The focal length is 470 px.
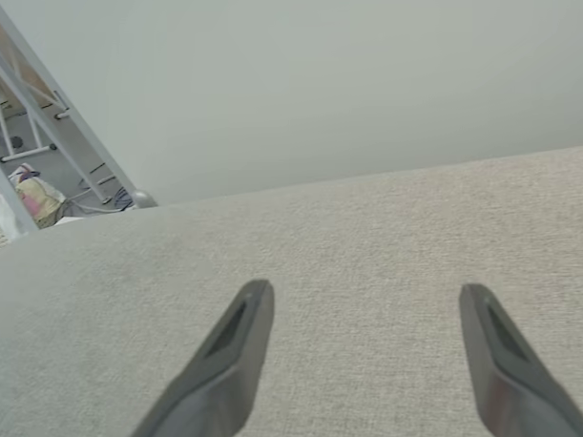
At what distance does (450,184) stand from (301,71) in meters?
0.32

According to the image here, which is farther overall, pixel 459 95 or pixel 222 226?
pixel 459 95

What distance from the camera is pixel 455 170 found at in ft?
1.38

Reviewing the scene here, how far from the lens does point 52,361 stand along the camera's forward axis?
402 mm

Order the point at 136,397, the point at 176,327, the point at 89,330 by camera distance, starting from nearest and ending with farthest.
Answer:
1. the point at 136,397
2. the point at 176,327
3. the point at 89,330

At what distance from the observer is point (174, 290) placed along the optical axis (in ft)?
1.34

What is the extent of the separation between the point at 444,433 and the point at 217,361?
18.1 cm

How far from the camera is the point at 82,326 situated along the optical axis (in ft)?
1.38

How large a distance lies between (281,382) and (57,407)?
0.598ft

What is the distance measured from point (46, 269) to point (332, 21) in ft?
1.43

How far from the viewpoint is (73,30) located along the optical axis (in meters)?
0.74

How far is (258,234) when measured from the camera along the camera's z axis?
0.43 meters

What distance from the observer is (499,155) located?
1.978 ft

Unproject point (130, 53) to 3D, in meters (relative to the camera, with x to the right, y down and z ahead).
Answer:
(-0.230, -0.237, 0.723)

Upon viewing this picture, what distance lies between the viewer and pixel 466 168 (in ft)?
1.37

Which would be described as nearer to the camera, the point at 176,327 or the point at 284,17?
the point at 176,327

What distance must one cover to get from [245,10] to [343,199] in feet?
1.03

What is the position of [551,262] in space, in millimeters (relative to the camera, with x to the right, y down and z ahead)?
(163, 27, 274)

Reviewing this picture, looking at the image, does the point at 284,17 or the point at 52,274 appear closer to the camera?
the point at 52,274

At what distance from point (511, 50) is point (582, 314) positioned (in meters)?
0.38

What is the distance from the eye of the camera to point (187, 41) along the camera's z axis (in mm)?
670

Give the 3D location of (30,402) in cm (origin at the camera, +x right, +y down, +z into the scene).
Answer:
(-20.0, 14.2, 37.2)

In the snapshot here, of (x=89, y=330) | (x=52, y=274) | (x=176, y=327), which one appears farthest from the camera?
(x=52, y=274)
